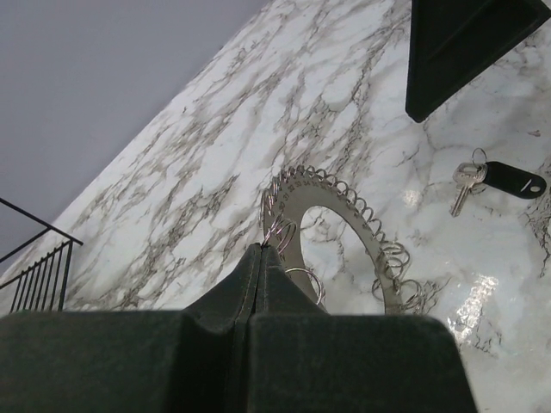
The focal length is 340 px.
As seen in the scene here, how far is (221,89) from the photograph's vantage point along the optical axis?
0.59 m

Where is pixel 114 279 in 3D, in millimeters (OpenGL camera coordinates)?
(-205, -86, -422)

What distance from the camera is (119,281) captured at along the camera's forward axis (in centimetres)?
41.5

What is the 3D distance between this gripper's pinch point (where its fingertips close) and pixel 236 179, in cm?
28.4

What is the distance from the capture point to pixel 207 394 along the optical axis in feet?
0.17

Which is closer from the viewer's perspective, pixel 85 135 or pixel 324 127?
pixel 324 127

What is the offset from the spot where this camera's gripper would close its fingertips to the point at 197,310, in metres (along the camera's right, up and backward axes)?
(-0.012, -0.005, 0.070)

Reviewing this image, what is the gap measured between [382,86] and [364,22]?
0.17 m

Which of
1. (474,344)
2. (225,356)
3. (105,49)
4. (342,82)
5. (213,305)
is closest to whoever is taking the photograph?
(225,356)

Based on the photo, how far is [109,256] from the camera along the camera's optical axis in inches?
17.91

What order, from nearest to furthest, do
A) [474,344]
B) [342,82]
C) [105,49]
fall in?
[474,344] < [342,82] < [105,49]

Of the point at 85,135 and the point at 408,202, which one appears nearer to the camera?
the point at 408,202

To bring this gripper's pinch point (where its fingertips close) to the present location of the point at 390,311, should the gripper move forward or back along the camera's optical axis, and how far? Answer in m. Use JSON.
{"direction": "forward", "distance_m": 0.094}

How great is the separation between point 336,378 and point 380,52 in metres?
0.48

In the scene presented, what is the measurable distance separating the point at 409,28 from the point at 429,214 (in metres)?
0.29

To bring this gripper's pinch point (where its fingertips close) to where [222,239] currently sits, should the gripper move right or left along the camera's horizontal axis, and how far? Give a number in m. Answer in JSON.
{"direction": "left", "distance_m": 0.055}

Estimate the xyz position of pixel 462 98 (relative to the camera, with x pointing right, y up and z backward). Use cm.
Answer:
(18.2, 11.0, -32.8)

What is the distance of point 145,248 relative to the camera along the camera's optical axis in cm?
42.8

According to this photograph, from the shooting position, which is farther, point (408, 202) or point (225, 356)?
point (408, 202)

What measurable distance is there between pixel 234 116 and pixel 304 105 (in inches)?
4.78

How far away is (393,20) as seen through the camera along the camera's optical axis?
0.46 meters

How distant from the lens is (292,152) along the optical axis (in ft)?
1.32

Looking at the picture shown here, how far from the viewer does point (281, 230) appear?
167 millimetres

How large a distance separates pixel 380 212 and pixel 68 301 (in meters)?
0.41

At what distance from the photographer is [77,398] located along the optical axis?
2.9 centimetres

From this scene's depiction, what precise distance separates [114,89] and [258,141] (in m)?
0.34

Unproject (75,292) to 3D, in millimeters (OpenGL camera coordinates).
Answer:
(-270, -109, -445)
